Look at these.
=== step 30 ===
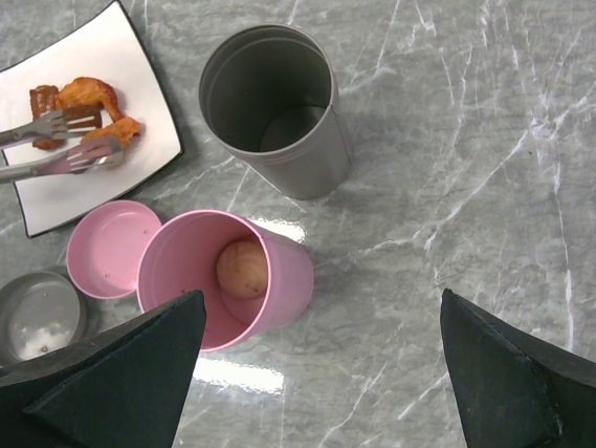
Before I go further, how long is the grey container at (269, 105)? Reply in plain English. About 0.164m.
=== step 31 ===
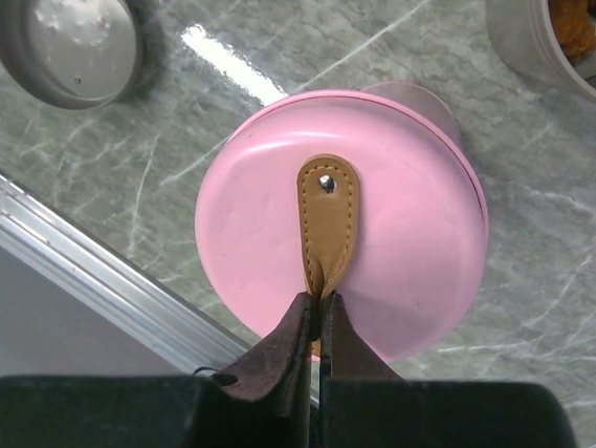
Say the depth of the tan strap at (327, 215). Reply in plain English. Approximately 0.131m.
